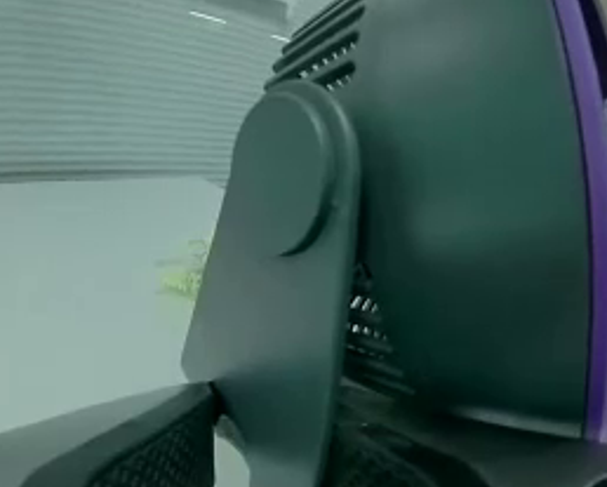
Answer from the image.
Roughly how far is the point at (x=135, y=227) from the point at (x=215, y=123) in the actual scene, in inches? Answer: 20.0 inches
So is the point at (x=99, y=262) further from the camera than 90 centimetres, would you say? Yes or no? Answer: no
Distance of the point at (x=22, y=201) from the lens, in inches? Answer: 19.8 inches
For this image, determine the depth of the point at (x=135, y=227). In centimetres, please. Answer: 50.9 centimetres
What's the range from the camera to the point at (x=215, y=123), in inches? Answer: 36.0 inches
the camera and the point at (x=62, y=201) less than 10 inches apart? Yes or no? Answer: no
